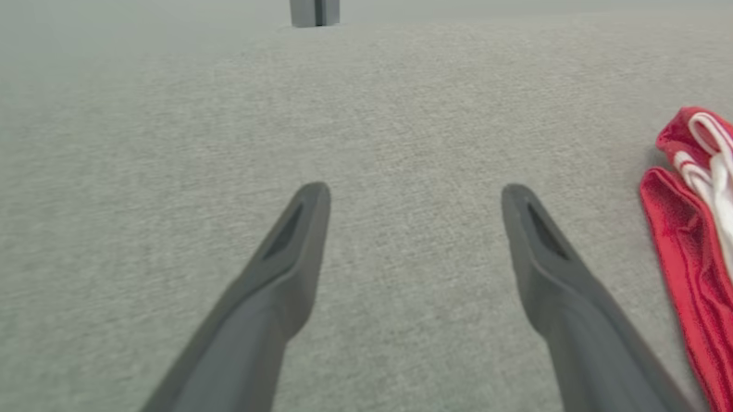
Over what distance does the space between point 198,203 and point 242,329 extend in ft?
0.375

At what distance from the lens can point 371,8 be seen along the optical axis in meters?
0.602

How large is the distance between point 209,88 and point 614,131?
206mm

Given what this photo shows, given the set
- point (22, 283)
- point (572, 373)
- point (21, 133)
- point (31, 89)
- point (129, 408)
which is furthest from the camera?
point (31, 89)

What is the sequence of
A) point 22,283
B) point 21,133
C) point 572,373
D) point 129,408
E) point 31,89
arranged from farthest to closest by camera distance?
point 31,89
point 21,133
point 22,283
point 129,408
point 572,373

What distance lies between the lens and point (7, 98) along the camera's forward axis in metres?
0.242

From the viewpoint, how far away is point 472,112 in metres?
0.220

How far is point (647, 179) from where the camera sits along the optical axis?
7.00 inches

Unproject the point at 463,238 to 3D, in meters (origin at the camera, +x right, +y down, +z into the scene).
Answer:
(0.035, 0.012, 0.162)

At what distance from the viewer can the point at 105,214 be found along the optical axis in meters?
0.176

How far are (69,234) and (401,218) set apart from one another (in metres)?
0.114

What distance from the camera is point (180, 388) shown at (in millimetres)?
68

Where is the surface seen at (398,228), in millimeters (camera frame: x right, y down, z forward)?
(12, 8, 166)

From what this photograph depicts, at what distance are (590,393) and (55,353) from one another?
0.460 ft

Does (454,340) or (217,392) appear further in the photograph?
(454,340)

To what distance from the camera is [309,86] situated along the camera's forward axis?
0.789 feet

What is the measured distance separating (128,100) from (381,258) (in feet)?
0.531

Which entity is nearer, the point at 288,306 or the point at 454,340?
the point at 288,306

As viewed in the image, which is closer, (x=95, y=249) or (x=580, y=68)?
(x=95, y=249)

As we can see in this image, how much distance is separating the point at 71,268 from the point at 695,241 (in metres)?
0.214

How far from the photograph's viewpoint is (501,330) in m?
0.137

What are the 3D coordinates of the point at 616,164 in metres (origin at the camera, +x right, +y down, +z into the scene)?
(0.112, -0.018, 0.189)

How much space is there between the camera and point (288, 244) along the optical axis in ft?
0.292
